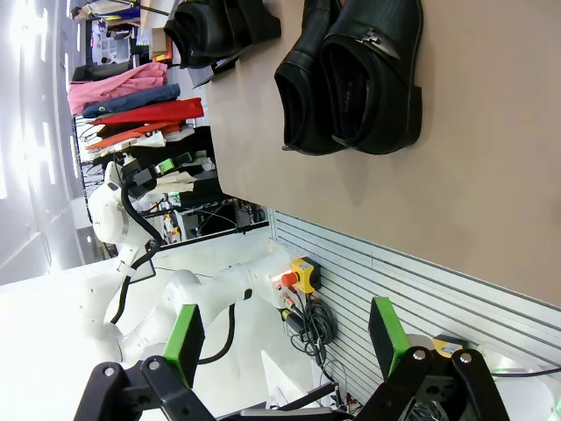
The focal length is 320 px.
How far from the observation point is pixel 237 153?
87.7 cm

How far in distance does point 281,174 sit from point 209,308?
0.450 meters

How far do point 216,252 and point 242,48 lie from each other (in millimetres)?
919

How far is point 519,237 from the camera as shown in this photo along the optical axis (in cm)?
25.1

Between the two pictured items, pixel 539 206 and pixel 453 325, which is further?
pixel 453 325

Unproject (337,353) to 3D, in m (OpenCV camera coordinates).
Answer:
(0.173, 0.412, 0.899)

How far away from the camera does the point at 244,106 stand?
759mm

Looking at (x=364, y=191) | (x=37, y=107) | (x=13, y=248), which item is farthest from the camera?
(x=37, y=107)

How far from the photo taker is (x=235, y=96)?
2.604 ft

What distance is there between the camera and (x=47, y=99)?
4.071m

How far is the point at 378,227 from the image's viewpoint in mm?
445

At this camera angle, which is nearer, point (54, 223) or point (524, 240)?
point (524, 240)

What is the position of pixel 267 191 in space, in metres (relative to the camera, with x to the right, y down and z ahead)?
(-0.030, -0.061, 0.755)

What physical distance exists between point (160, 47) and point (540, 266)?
591.0 centimetres

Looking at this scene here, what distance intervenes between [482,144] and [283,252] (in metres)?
0.801

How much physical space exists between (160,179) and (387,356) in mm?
1980

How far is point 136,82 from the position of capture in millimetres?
1803

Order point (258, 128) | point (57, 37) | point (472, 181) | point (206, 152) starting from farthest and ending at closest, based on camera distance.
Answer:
1. point (57, 37)
2. point (206, 152)
3. point (258, 128)
4. point (472, 181)

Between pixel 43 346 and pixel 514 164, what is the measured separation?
6.228ft

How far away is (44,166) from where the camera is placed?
12.461 ft

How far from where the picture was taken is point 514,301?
37.7 cm

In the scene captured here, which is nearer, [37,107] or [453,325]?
[453,325]

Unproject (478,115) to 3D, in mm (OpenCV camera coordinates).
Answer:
(198, -102, 264)
